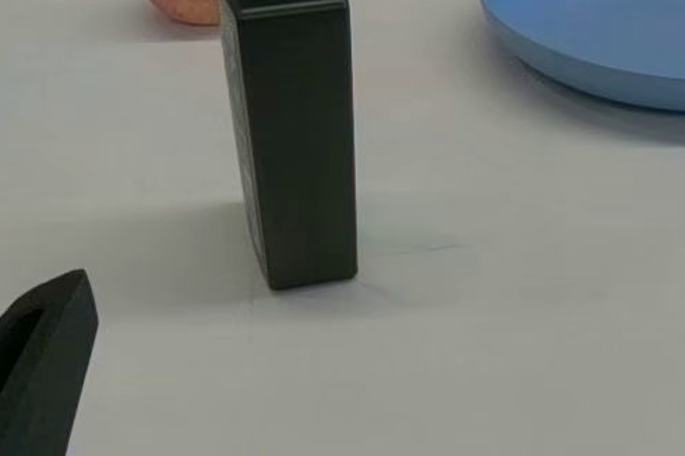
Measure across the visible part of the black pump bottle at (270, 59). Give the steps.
Physical size: about 3.7 cm
Edges: (225, 59), (352, 59)
Size in pixels = 352 - 225 = 127 px
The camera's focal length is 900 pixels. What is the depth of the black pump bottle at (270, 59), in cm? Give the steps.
Depth = focal length * physical size / size in pixels = 900 * 3.7 / 127 = 26.2 cm
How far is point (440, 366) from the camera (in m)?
0.288
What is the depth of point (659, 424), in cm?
26.7
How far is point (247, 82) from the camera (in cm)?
26.5
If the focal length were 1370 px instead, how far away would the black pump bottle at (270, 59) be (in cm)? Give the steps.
Depth = focal length * physical size / size in pixels = 1370 * 3.7 / 127 = 39.9 cm
